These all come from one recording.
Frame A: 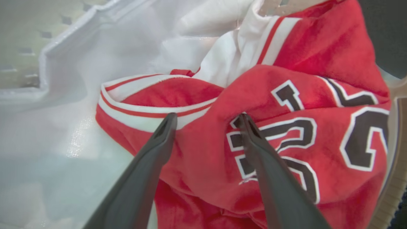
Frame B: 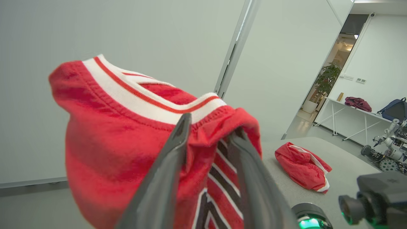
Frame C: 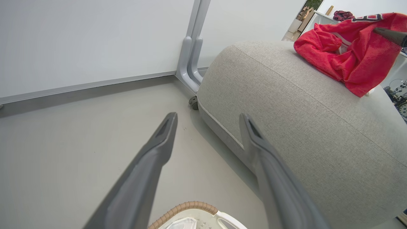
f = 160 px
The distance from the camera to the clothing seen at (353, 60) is 0.367m.
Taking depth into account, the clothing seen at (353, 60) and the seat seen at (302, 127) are 0.223m apart.
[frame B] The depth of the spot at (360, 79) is 3.804m.
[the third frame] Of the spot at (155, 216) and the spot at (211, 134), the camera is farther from the spot at (211, 134).
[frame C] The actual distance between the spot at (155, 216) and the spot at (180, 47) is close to 0.637m.
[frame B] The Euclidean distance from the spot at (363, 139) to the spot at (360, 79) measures 1.558m.
